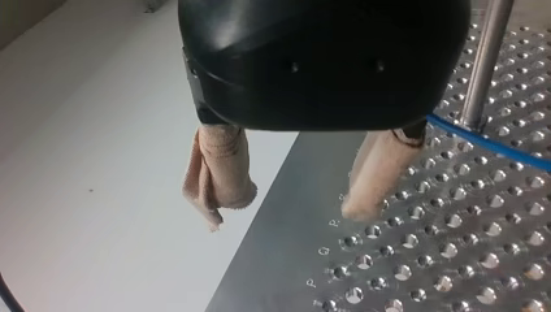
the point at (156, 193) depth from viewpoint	119 cm.
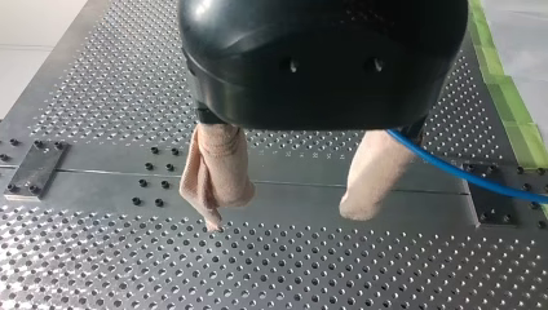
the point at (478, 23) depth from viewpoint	80 cm.
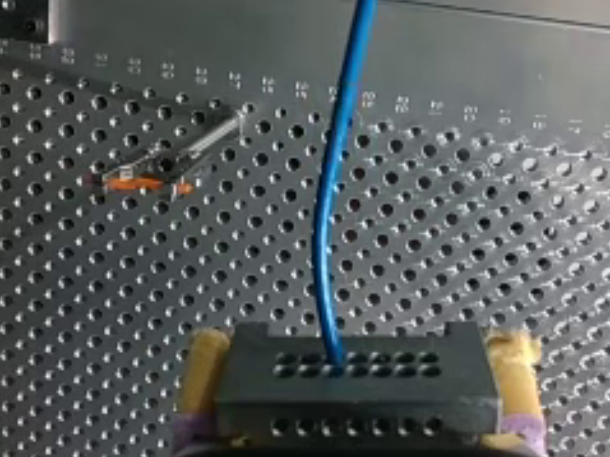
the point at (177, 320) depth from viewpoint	51 cm.
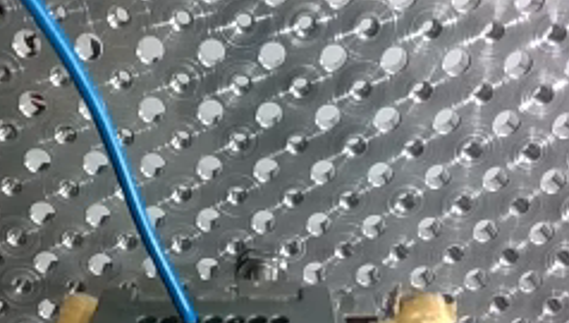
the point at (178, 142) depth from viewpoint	25 cm.
